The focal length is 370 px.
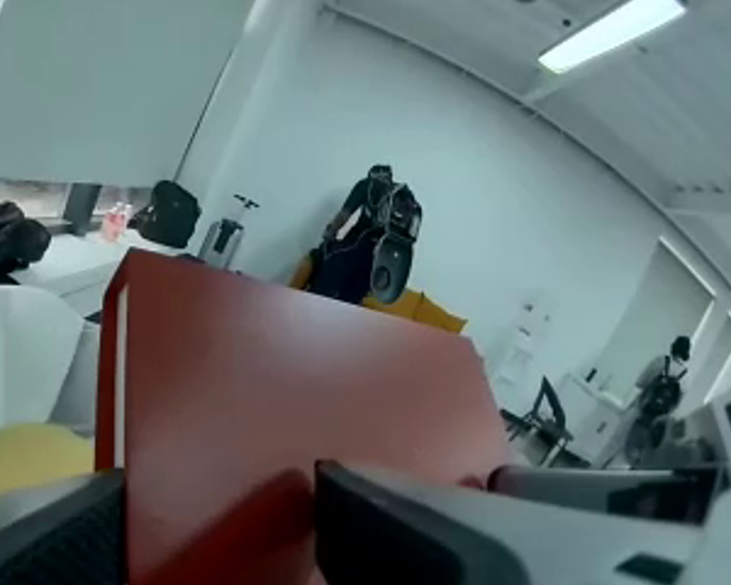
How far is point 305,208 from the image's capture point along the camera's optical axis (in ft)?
10.43

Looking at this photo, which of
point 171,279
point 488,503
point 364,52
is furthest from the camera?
point 364,52

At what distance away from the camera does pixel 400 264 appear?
2.58 meters

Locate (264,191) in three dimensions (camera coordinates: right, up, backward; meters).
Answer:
(-0.837, 0.893, -3.068)

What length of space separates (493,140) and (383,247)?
169.5 cm

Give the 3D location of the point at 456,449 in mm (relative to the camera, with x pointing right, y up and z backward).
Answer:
(48, -76, -185)

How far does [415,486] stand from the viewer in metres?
0.10

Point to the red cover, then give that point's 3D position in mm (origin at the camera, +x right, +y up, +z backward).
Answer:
(257, 574), at (-27, -90, -97)

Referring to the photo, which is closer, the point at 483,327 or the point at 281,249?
the point at 281,249

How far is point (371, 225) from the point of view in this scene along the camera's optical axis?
2.66 meters

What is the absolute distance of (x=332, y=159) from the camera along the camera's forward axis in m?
3.13

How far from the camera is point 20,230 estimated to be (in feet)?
2.46

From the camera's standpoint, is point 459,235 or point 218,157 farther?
point 459,235

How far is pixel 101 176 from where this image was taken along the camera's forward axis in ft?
4.08

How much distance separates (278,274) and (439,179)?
65.08 inches

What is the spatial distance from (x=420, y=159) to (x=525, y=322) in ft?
5.70

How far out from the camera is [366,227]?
2684 mm

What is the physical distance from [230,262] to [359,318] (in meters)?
2.95
